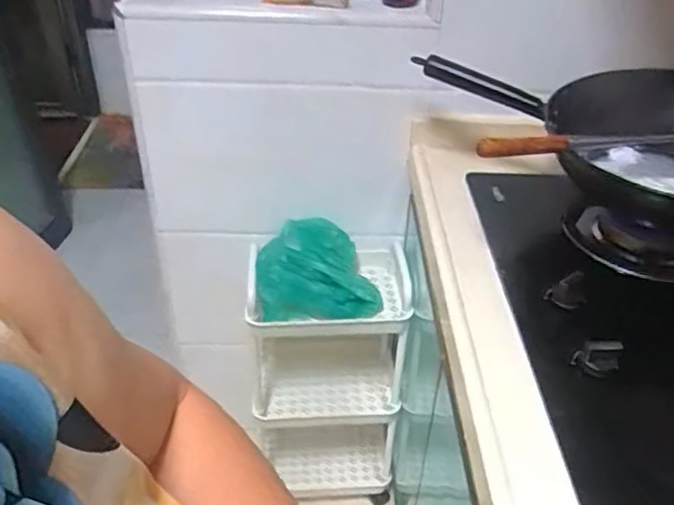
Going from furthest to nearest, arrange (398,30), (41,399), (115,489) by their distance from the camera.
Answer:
1. (398,30)
2. (115,489)
3. (41,399)

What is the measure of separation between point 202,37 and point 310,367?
0.708 metres

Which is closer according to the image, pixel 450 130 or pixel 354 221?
pixel 450 130

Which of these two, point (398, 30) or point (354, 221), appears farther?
point (354, 221)

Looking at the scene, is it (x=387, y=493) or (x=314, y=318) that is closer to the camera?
(x=314, y=318)

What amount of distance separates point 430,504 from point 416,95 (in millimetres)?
909

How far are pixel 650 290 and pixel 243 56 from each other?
0.743m

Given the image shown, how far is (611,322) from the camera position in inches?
34.91

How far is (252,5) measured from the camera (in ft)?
3.496

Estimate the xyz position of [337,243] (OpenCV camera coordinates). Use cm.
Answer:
(0.1, -1.6, 119.8)

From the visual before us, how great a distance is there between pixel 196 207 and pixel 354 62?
41.3cm

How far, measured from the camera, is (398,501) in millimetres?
1452

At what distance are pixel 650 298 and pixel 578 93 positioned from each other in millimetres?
339

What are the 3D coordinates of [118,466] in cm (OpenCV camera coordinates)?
(-8.9, 8.7, 25.8)

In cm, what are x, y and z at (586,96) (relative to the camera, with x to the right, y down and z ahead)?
(38.4, -24.0, 96.4)

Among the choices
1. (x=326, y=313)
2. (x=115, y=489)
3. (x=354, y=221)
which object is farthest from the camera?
(x=354, y=221)

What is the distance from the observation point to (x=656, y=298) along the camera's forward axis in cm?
83.2

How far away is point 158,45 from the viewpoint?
1069 mm

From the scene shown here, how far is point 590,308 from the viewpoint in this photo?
889 millimetres

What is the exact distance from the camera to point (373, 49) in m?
1.043

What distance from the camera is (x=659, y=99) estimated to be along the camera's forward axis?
94.6 centimetres

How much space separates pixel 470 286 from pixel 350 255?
1.355ft

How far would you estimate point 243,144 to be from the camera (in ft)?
3.896
